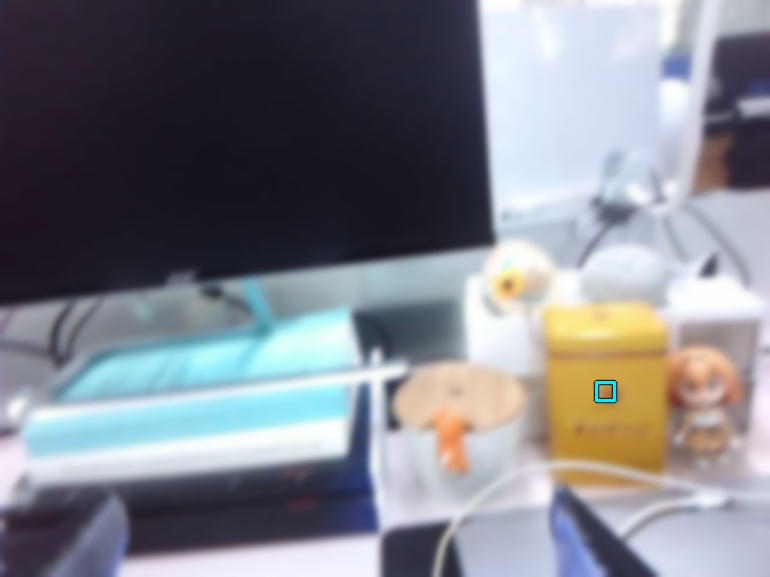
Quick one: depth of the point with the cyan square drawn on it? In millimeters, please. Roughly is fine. Roughly 404 millimeters from the viewpoint.
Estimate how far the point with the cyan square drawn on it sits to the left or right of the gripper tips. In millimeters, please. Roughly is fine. Maybe 161 millimeters right.
